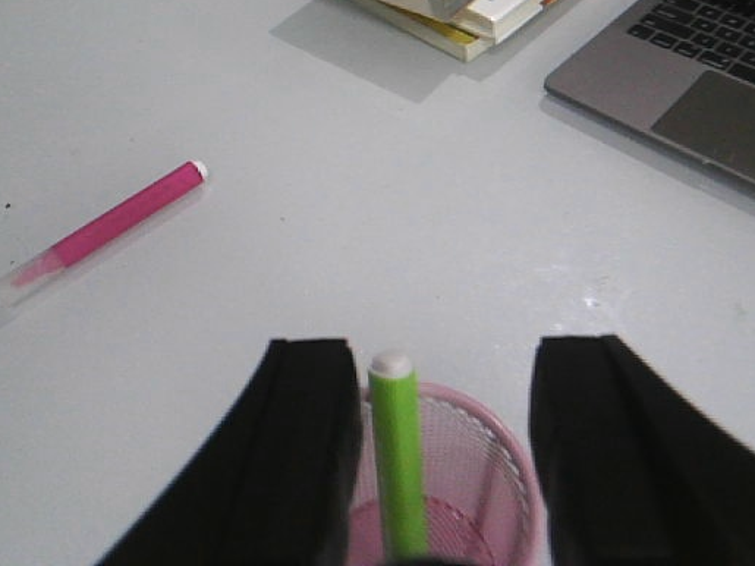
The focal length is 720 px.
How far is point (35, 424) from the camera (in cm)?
34.7
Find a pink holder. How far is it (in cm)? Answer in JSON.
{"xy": [480, 478], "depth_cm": 26.2}
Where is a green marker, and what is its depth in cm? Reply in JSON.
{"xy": [395, 389], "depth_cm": 23.1}
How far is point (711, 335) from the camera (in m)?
0.38
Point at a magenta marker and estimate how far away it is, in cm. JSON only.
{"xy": [134, 210], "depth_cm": 42.4}
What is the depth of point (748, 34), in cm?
54.8
